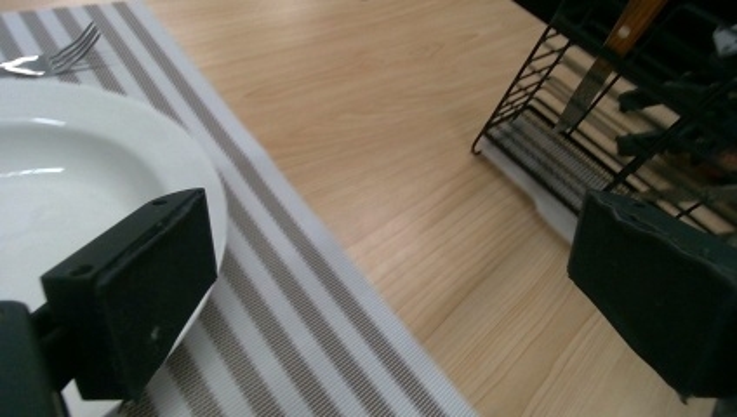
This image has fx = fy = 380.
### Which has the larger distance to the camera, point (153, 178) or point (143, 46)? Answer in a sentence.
Of the pair point (153, 178) and point (143, 46), the one farther out is point (143, 46).

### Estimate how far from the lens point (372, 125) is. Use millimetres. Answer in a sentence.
The estimated depth of point (372, 125) from the camera is 329 millimetres.

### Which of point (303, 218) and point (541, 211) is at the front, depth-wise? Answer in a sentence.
When point (303, 218) and point (541, 211) are compared by distance to the camera, the closer is point (303, 218).

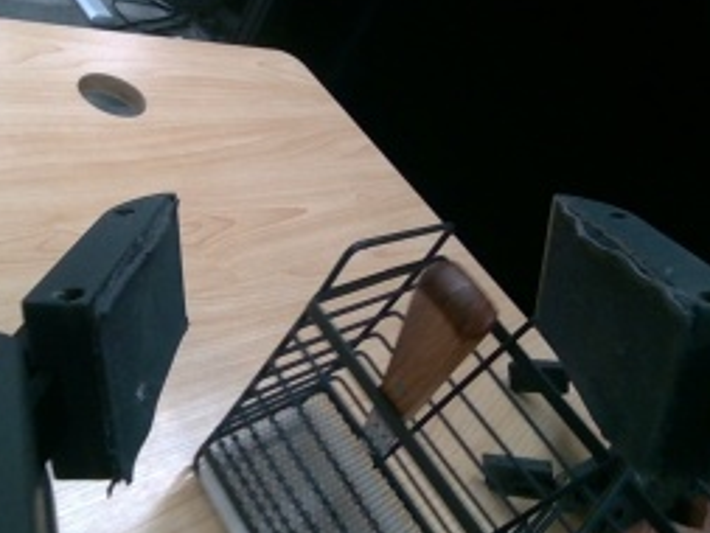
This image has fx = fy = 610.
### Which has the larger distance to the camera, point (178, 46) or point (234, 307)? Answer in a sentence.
Of the pair point (178, 46) and point (234, 307), the one farther out is point (178, 46).

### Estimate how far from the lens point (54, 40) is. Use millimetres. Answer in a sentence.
The estimated depth of point (54, 40) from the camera is 442 millimetres.

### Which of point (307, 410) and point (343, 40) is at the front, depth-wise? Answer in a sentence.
When point (307, 410) and point (343, 40) are compared by distance to the camera, the closer is point (307, 410).

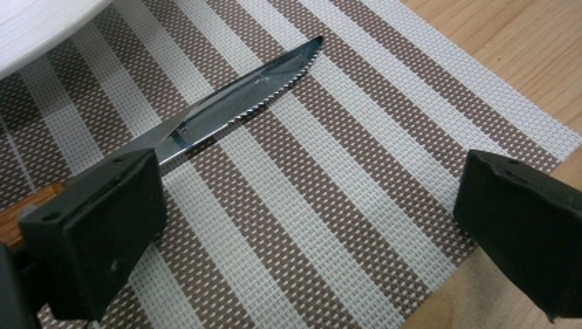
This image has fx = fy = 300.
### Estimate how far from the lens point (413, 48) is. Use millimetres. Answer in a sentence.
The estimated depth of point (413, 48) from the camera is 123 millimetres.

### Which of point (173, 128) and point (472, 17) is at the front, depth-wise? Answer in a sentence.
When point (173, 128) and point (472, 17) are compared by distance to the camera, the closer is point (173, 128).

